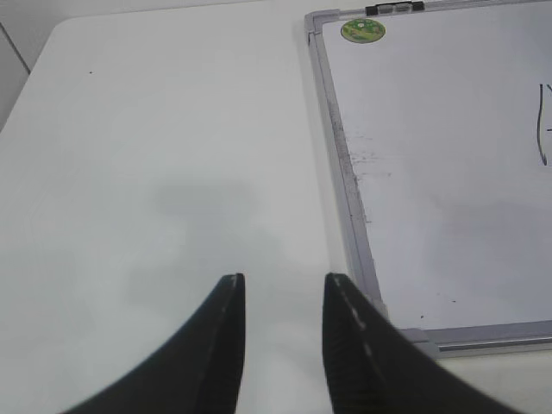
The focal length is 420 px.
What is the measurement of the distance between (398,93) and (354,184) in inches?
5.37

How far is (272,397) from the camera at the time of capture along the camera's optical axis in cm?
28.0

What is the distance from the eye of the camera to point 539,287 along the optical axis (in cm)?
30.9

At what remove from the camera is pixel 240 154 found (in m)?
0.423

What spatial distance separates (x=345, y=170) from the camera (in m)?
0.395

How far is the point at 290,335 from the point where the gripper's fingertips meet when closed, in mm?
197

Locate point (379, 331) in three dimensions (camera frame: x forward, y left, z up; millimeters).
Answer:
(86, -21, -28)

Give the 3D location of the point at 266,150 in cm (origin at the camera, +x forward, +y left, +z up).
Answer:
(42.3, 1.0, 4.2)

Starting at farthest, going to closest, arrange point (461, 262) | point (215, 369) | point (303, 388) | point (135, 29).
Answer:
point (135, 29), point (461, 262), point (303, 388), point (215, 369)

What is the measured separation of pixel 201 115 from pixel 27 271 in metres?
0.224

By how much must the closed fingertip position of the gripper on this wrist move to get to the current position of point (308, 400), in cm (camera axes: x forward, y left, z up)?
(15.7, -1.8, -9.9)

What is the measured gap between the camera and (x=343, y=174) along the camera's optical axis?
0.392m

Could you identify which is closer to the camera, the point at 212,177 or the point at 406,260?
the point at 406,260

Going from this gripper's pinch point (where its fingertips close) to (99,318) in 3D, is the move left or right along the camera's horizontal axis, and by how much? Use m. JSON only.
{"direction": "left", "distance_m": 0.137}

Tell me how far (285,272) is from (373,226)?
8.4cm

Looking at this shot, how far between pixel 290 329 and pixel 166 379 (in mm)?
249

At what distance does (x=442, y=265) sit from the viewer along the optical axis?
0.327 metres

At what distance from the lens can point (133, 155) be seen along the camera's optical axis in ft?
1.427

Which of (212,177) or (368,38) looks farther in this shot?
(368,38)

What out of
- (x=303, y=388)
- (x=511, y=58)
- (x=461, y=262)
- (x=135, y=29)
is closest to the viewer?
(x=303, y=388)

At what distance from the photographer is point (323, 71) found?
492mm

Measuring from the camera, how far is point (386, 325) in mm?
89

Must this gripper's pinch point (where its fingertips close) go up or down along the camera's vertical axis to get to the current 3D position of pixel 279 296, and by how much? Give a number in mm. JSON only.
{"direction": "down", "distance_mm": 44}

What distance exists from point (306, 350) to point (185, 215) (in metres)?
0.161

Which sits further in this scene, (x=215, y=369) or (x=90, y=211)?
(x=90, y=211)

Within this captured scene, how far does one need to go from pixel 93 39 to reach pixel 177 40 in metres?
0.121

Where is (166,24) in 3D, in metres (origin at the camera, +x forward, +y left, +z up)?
(0.593, 0.151, 0.233)
